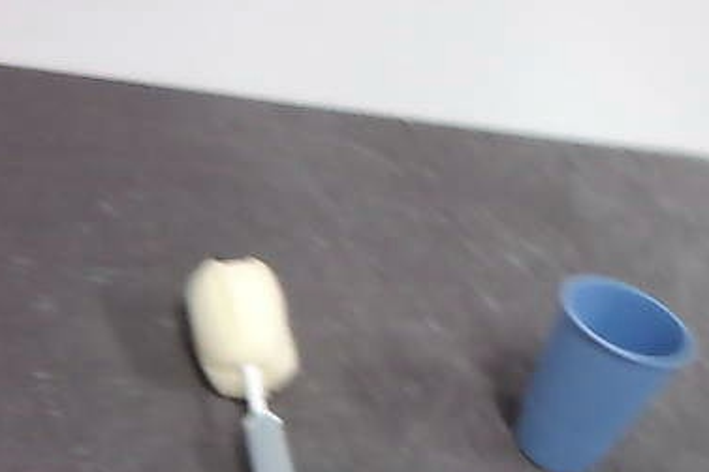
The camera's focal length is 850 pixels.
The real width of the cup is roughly 6.8cm.
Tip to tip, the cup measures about 12.3cm.
